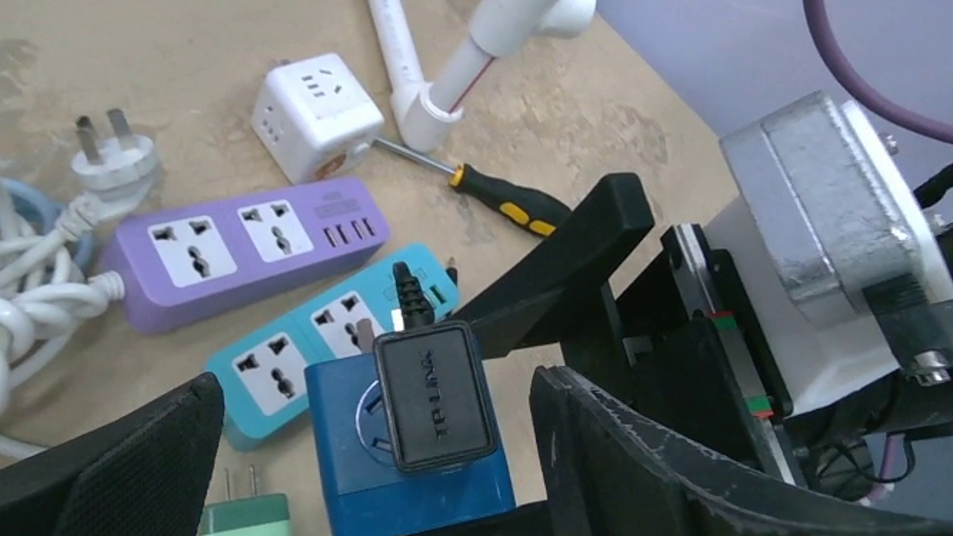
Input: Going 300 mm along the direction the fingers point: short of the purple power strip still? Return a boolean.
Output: False
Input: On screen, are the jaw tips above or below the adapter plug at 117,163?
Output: Below
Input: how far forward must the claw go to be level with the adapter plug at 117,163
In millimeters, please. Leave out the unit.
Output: 127
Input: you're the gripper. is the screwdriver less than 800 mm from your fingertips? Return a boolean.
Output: True
